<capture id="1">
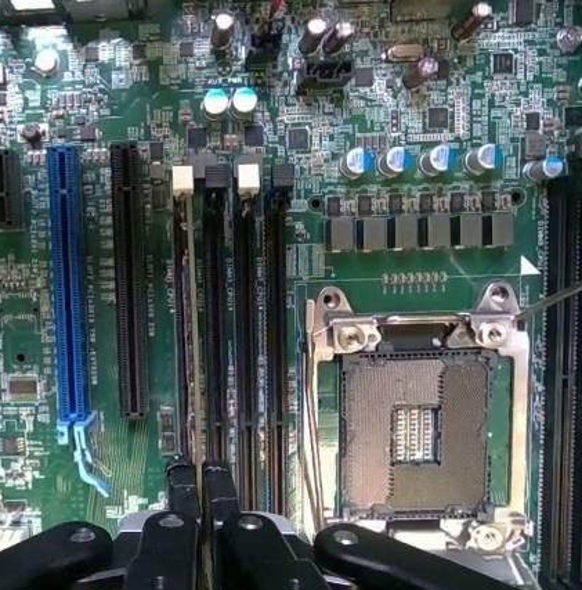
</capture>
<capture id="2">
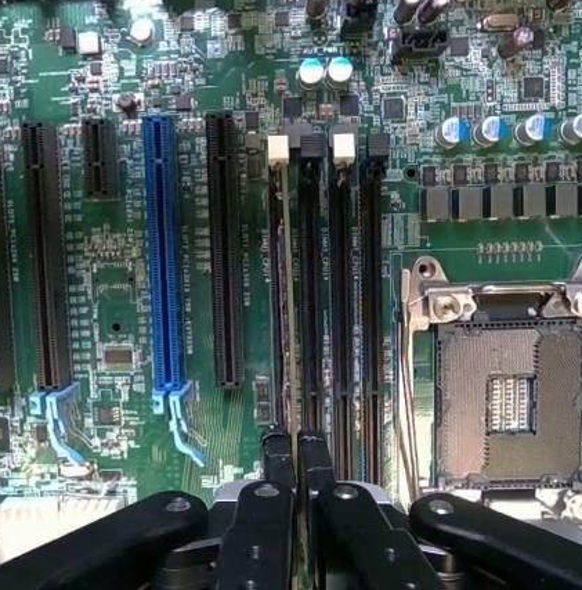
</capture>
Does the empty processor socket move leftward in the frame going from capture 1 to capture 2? no
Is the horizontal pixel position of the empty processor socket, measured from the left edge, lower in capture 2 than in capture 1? no
